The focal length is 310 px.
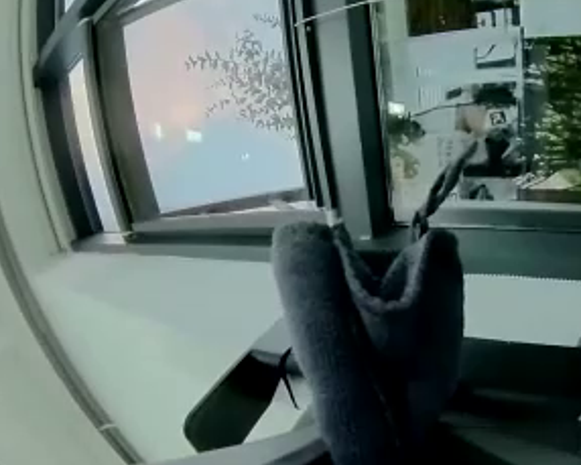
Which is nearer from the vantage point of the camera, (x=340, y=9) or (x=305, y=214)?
(x=340, y=9)

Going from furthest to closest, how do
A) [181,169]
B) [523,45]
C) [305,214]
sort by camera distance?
[181,169] → [305,214] → [523,45]

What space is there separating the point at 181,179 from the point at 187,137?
12.4 centimetres

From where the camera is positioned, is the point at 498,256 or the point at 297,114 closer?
the point at 498,256

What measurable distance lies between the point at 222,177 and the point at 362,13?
0.483 m

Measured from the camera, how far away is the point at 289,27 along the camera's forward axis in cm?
49.0

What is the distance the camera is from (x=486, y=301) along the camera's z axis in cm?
30.8

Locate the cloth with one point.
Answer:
(366, 340)

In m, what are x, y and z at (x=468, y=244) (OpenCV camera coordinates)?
(0.278, 0.014, 0.429)

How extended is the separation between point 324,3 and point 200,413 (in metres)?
0.554

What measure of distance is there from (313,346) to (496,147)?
1.716 ft

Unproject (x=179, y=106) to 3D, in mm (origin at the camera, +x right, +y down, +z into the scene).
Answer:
(-296, -323, 815)

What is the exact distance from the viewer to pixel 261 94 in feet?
2.109

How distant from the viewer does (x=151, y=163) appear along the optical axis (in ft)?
3.179

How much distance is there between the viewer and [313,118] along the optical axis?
1.658 ft

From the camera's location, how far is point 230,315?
17.50 inches

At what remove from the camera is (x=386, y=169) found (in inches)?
21.08

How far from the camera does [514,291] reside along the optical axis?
0.304 metres
